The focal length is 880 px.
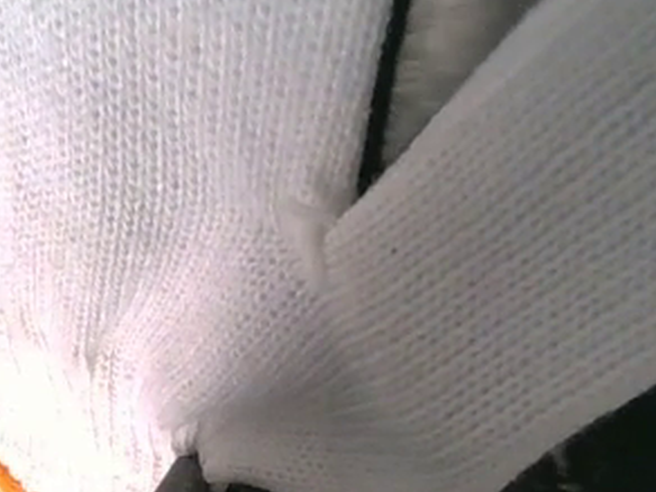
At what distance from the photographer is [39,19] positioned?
9.7 centimetres

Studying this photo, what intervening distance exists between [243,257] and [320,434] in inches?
1.02

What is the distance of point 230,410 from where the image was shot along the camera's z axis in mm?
117

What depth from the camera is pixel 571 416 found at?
0.092 metres

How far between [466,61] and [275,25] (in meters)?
0.018

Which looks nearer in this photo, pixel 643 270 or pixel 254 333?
pixel 643 270

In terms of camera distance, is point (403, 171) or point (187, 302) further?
point (187, 302)

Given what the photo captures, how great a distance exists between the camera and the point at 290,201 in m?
0.095

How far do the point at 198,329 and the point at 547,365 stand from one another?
45 mm

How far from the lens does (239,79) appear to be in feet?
0.293

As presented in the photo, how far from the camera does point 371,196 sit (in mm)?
90

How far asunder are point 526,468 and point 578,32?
5.8 cm

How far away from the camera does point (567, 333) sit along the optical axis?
8.7 cm

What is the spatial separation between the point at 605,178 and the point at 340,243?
0.029 m

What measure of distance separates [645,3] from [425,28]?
1.8 cm

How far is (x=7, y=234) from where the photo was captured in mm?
123

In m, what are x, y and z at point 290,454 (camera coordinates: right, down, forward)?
(-0.005, 0.028, 0.116)

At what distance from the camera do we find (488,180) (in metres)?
0.082

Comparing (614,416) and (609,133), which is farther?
(614,416)

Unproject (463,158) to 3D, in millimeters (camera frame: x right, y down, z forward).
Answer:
(12, -8, 82)

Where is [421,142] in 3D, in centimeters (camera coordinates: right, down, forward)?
(0.8, -0.9, 8.4)
